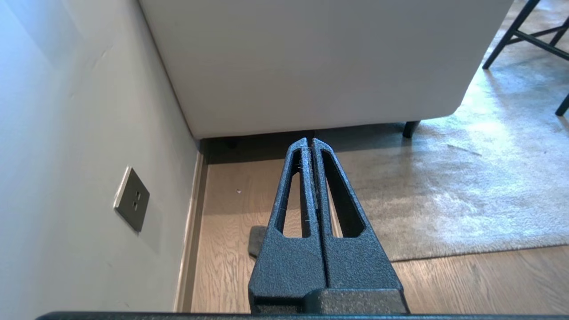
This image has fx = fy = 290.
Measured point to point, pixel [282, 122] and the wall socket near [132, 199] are 49.3cm apart.
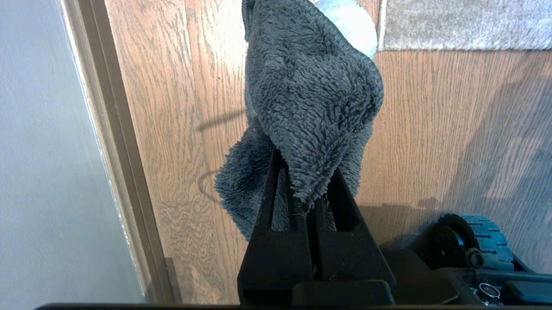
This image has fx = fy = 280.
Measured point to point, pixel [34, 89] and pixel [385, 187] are 53.8cm apart.
